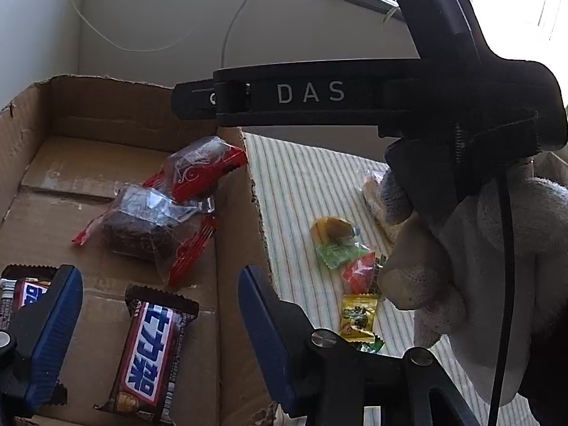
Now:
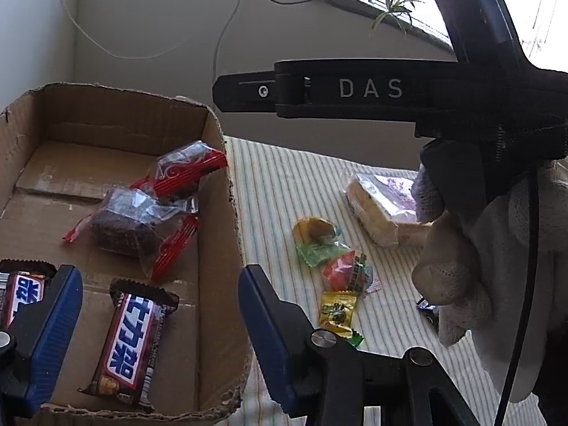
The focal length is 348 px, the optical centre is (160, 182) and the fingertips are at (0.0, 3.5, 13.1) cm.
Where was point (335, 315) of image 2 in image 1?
[357, 320]
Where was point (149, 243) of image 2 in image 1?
[166, 247]
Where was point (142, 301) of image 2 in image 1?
[161, 310]
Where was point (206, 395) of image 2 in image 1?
[230, 409]
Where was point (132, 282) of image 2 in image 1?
[149, 288]
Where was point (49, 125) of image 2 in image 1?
[56, 119]
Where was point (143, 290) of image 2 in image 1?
[161, 297]
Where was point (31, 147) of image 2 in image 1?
[36, 142]
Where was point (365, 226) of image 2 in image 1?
[381, 225]
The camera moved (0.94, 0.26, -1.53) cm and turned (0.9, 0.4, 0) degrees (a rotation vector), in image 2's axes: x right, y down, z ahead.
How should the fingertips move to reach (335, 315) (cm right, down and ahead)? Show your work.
In image 1: (357, 320)
Lens distortion: too large to triangulate
Depth ~ 21.0 cm
Right of the camera ~ 12.3 cm
Down from the camera ~ 9.4 cm
Offset = (right, down, depth) - fingertips = (12.3, 9.4, 21.0) - (0.0, 3.5, 13.1) = (12.3, 5.9, 7.9) cm
Between the fingers? no
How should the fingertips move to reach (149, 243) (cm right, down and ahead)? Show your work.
In image 1: (166, 247)
Lens distortion: small
Corrected for the turn = (166, 247) rotated by (-0.9, -0.4, 0) degrees = (164, 253)
Disparity in x = 164 - 149 = 15 px
Pixels from centre = 164 - 160 = 4 px
Depth = (focal length * move right - pixels from centre * move ahead) / disparity = (348 * 0.94 - 4 * (-1.53)) / 15 = (327.12 - (-6.12)) / 15 = 333.24 / 15 = 22.2 cm
Right of the camera = (x - centre x) * depth / focal length = (149 - 160) * 22.2 / 348 = -0.7 cm
Down from the camera = (y - centre y) * depth / focal length = (243 - 182) * 22.2 / 348 = 3.9 cm
Offset = (right, down, depth) - fingertips = (-0.7, 3.9, 22.2) - (0.0, 3.5, 13.1) = (-0.7, 0.4, 9.1) cm
Between the fingers? no
